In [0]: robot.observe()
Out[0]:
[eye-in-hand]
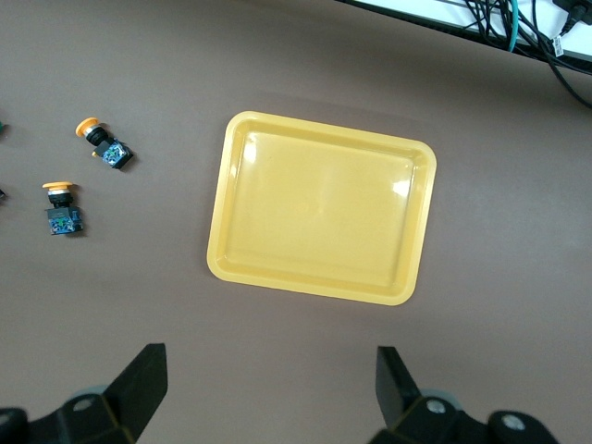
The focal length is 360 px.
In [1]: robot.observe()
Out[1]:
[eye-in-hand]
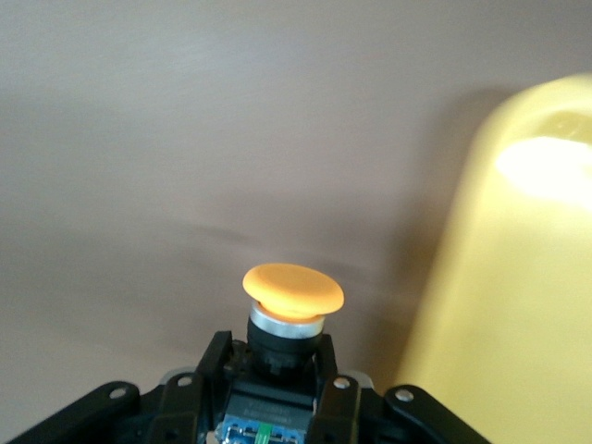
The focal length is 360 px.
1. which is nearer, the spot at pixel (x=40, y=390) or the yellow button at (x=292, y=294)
the yellow button at (x=292, y=294)
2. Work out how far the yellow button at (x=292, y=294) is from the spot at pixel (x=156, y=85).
146 millimeters
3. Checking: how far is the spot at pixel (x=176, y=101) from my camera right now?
200 millimeters
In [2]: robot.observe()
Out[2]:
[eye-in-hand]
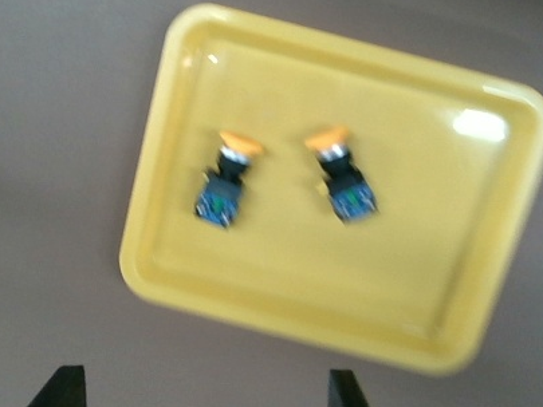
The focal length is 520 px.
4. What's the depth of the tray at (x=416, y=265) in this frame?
493 millimeters
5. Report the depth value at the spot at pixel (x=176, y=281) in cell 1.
222 millimeters
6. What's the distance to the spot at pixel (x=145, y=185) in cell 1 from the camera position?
210 millimeters
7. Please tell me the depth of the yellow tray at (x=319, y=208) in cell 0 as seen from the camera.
586 millimeters
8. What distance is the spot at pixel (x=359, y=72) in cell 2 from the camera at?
458 millimeters
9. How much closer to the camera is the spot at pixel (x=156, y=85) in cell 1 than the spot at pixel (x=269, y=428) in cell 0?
401 millimeters
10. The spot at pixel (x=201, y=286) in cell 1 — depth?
222 millimeters
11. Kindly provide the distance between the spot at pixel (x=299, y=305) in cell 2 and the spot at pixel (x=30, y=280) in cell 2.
264 millimeters
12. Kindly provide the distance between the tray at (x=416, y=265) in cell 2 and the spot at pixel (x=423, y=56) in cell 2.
190 millimeters
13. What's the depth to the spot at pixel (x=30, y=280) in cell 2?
495 millimeters
